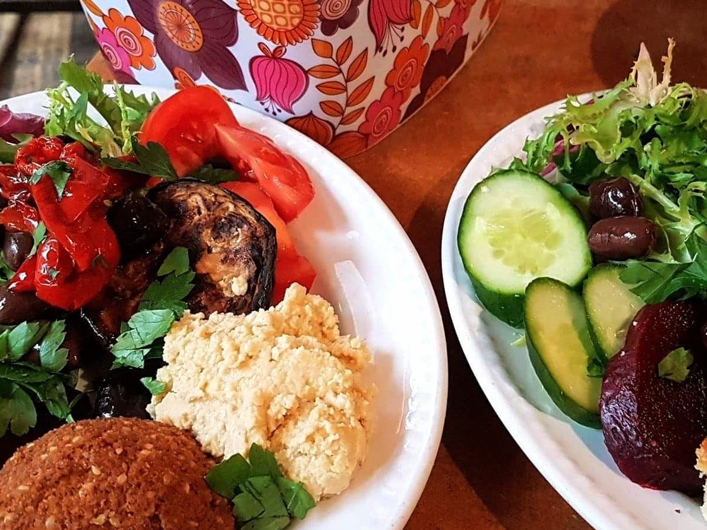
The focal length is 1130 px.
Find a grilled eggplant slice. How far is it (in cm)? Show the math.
Pixel: (220, 246)
Edges: (178, 180), (261, 307)
Apparent size = √((261 − 178)² + (307 − 180)²) = 152 px
Real size ≈ 5.2 cm
Depth = focal length × real size ÷ apparent size = 1130 × 5.2 ÷ 152 = 38.7 cm
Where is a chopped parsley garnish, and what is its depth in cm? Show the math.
Pixel: (155, 311)
Edges: (116, 368), (188, 250)
Apparent size = √((188 − 116)² + (368 − 250)²) = 138 px
Real size ≈ 4.5 cm
Depth = focal length × real size ÷ apparent size = 1130 × 4.5 ÷ 138 = 36.8 cm
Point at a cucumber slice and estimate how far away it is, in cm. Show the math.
Pixel: (519, 240)
Edges: (509, 323), (527, 173)
Apparent size = √((527 − 509)² + (323 − 173)²) = 151 px
Real size ≈ 5.3 cm
Depth = focal length × real size ÷ apparent size = 1130 × 5.3 ÷ 151 = 39.7 cm
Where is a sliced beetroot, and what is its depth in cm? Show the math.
Pixel: (662, 402)
Edges: (657, 487), (670, 300)
Apparent size = √((670 − 657)² + (487 − 300)²) = 187 px
Real size ≈ 5.7 cm
Depth = focal length × real size ÷ apparent size = 1130 × 5.7 ÷ 187 = 34.4 cm
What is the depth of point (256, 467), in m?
0.331
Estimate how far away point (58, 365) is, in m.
0.358
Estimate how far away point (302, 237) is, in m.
0.413
